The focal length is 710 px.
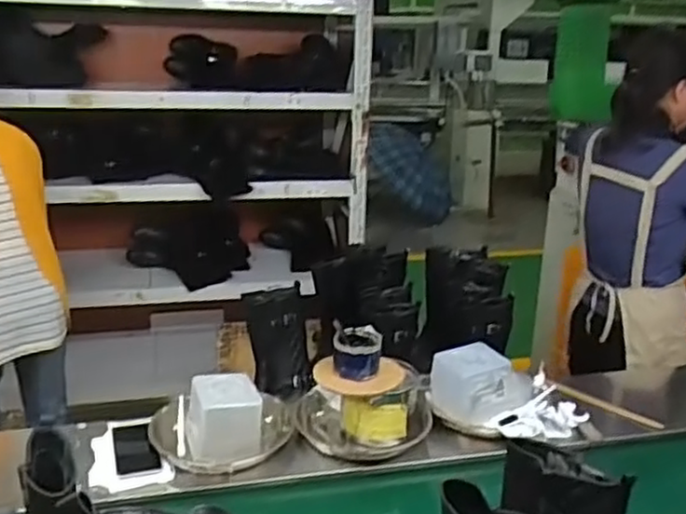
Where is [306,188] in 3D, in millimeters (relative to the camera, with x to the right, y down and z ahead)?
(-123, -229, 2368)

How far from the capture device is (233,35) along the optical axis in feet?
8.300

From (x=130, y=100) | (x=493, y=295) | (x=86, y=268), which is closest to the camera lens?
(x=493, y=295)

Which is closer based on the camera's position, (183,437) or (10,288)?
(183,437)

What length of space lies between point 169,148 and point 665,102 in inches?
59.78

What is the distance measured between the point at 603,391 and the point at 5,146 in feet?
5.378

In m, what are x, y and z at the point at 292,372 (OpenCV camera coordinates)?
(-0.112, 0.255, 1.556)

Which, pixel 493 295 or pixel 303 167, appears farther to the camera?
pixel 303 167

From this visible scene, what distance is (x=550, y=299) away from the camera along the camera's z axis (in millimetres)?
2554

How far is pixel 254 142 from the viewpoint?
232.0cm

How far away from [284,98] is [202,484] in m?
1.410

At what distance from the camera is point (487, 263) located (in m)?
1.711

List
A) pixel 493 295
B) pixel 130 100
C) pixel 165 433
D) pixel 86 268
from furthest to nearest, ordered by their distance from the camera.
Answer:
pixel 86 268
pixel 130 100
pixel 493 295
pixel 165 433

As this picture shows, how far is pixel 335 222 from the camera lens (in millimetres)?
2741

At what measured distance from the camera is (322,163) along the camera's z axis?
2.371m

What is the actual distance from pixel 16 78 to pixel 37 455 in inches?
71.33

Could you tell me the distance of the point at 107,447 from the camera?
3.983ft

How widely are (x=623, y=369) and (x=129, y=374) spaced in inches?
74.28

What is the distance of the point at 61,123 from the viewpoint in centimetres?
234.2

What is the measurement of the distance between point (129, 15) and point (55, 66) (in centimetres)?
32.7

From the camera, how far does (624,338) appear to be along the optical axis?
171.8 cm

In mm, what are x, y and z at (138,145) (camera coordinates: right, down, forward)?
(-679, -370, 2350)
